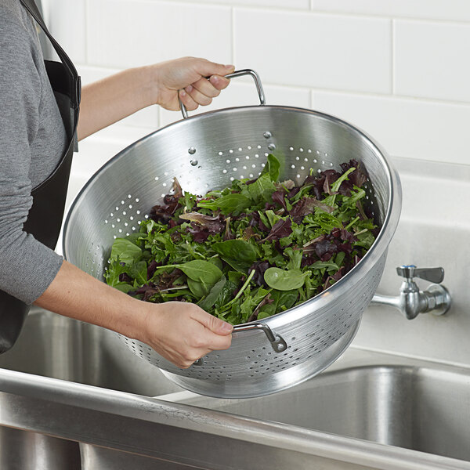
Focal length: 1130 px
farther item, the white subway tile seen at <316, 49> vs the colander handle seen at <267, 331>:
white subway tile
depth reading for the point at <259, 350> (feet):
4
the point at <413, 370> depth value (feet):
5
the point at <233, 198> z-depth (feet):
5
depth to the point at <186, 164> (feet):
5
Euclidean the point at <259, 350>–the point at <233, 198> (feet):
1
